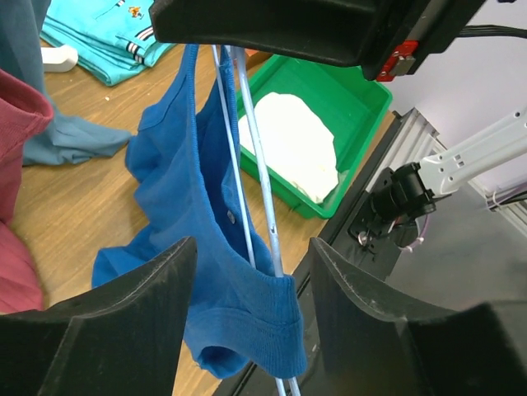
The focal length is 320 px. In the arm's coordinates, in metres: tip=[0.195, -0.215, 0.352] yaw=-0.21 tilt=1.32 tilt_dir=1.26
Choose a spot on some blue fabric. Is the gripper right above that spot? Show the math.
Blue fabric: at (244, 313)
Going straight down, the gripper lands at: (166, 312)
Offset right in the image ≈ 0.006 m
Offset up in the image ≈ -0.028 m
Image right, in the arm's axes = (cos(yaw), sin(yaw)) = (cos(-0.21), sin(-0.21)) = (0.978, -0.208)
Image up, in the arm's axes = (-sin(yaw), cos(yaw)) = (0.208, 0.978)
Move = offset right × image right + offset up × image up = 0.006 × (0.978, -0.208) + (-0.028) × (0.208, 0.978) = (0.000, -0.029) m
New position = tip + move = (0.195, -0.215) + (0.000, -0.029) = (0.195, -0.244) m
Distance to move = √(0.000² + (-0.029)²) = 0.029 m
Lined up (within 0.02 m)? 0.029 ≥ 0.02, so no
